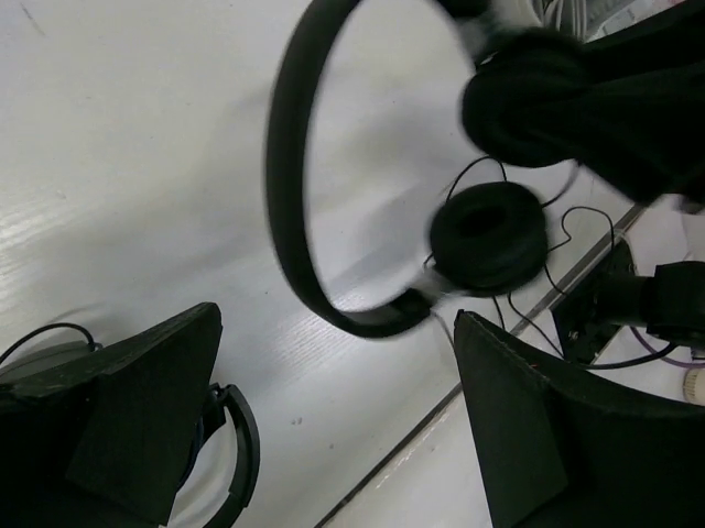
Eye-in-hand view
| the round earcup near (x=488, y=237) from gripper fingertips | 11.7 centimeters |
